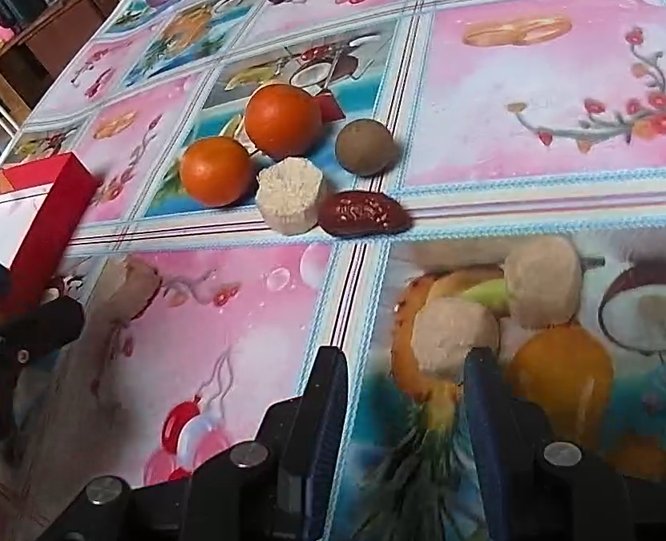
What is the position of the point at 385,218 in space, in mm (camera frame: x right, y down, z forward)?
(17, -18, 165)

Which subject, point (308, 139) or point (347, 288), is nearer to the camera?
point (347, 288)

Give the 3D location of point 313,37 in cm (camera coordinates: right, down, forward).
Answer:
(-1.5, -14.1, 27.8)

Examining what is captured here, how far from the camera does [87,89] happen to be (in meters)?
0.439

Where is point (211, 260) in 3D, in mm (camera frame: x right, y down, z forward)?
(-52, -4, 206)

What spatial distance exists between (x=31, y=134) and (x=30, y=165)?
16.7 cm

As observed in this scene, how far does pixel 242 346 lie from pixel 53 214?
17.5 cm

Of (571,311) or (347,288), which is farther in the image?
(347,288)

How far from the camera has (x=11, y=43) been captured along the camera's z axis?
4.634 feet

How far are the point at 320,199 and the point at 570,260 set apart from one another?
0.094m

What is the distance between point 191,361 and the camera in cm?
18.0

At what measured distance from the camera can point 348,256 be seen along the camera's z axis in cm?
17.5

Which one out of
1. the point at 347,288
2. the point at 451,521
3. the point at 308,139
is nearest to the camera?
the point at 451,521

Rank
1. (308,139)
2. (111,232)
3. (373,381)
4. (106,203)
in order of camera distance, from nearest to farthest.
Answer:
1. (373,381)
2. (308,139)
3. (111,232)
4. (106,203)

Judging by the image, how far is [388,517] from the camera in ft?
0.395

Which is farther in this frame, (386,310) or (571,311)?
(386,310)

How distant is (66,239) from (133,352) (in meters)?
0.124

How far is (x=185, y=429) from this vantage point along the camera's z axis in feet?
0.539

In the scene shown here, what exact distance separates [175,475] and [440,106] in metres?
0.178

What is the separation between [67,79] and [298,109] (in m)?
0.426

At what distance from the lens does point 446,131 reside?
18.8 cm

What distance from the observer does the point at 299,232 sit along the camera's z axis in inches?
7.45

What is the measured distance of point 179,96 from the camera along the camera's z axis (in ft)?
1.022
